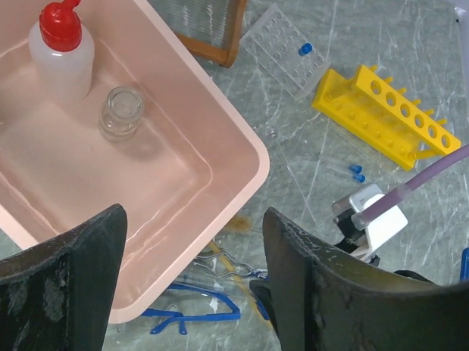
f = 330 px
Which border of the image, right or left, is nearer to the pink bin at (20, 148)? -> Left.
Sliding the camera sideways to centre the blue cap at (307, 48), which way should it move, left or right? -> Right.
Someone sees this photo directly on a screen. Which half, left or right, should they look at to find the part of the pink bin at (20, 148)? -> Left.
